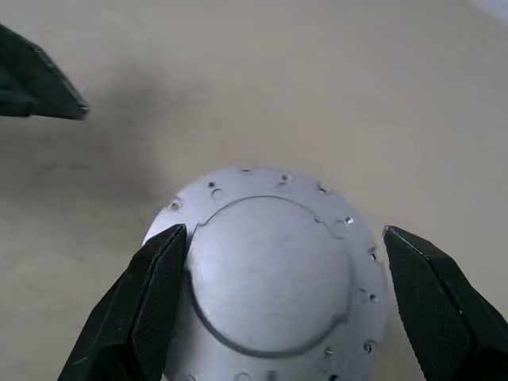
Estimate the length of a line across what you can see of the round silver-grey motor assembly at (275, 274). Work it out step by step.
Actual size: about 6.2 cm
Opposite edges: (188, 274), (385, 274)
Size in pixels = 385 - 188 = 197 px
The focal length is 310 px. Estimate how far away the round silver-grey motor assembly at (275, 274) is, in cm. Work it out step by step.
Distance from the camera = focal length * actual size / size in pixels = 310 * 6.2 / 197 = 9.8 cm
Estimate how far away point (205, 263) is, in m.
0.097
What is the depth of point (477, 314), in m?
0.067
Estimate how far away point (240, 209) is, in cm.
10.5
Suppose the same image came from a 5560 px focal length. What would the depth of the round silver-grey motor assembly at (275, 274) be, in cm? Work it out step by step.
Distance from the camera = focal length * actual size / size in pixels = 5560 * 6.2 / 197 = 175.0 cm
